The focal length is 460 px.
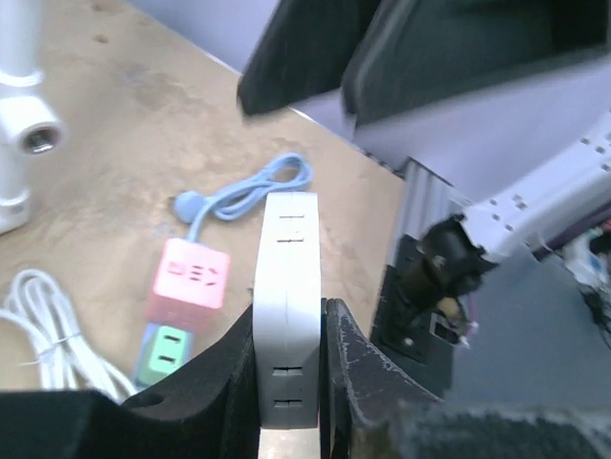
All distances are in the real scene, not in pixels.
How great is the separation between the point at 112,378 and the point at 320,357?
332 millimetres

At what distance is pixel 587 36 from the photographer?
0.11 m

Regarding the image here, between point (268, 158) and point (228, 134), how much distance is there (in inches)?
2.64

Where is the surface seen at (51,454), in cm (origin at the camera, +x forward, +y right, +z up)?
(3.2, -1.8, -1.5)

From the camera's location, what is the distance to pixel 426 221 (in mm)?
745

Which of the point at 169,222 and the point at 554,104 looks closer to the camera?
the point at 169,222

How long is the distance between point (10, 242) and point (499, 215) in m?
0.50

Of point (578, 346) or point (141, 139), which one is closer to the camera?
point (141, 139)

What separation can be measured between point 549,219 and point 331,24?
406mm

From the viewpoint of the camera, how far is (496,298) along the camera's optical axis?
712 millimetres

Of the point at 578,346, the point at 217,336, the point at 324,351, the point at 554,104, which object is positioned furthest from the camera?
the point at 578,346

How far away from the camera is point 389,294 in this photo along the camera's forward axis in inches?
24.11

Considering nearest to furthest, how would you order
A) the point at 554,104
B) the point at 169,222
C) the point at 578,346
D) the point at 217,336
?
the point at 217,336, the point at 169,222, the point at 554,104, the point at 578,346

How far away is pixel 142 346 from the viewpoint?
414mm

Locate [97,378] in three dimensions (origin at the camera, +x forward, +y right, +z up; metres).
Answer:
(0.372, -0.167, -0.120)

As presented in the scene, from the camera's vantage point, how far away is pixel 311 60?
0.519ft

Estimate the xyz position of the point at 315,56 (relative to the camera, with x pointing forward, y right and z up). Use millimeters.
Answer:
(158, 3, 60)

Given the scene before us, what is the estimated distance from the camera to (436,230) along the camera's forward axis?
0.54 meters

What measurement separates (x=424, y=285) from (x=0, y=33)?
0.48 meters

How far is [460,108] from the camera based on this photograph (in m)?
0.74

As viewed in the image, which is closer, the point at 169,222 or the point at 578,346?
the point at 169,222

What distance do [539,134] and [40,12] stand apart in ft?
2.30

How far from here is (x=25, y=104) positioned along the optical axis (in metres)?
0.33
